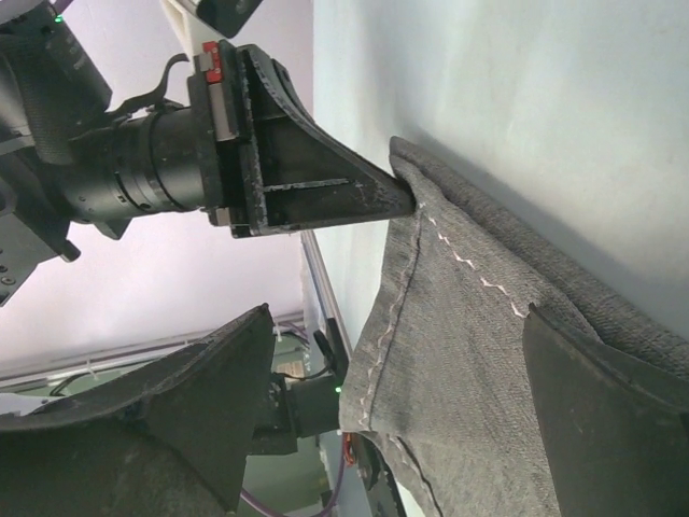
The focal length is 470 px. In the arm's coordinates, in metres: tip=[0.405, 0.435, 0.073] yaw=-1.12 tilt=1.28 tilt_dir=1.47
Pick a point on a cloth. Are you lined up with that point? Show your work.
Cloth: at (434, 393)
Spot straight below the gripper: (518, 291)
Gap right in the picture ≈ -0.071 m
Gap up in the picture ≈ -0.093 m
Picture right, in the arm's axes = (cos(yaw), sin(yaw)) = (cos(-1.12), sin(-1.12)) = (0.436, -0.900)
Picture up, in the arm's axes = (-sin(yaw), cos(yaw)) = (0.900, 0.436)
Move = gap right × picture right + gap up × picture up = -0.071 × (0.436, -0.900) + (-0.093) × (0.900, 0.436) = (-0.115, 0.023) m
Goal = tip + move = (0.405, 0.435) + (-0.115, 0.023) = (0.290, 0.458) m
Distance to move = √((-0.115)² + 0.023²) = 0.117 m
Lined up (within 0.02 m)? 0.117 ≥ 0.02, so no
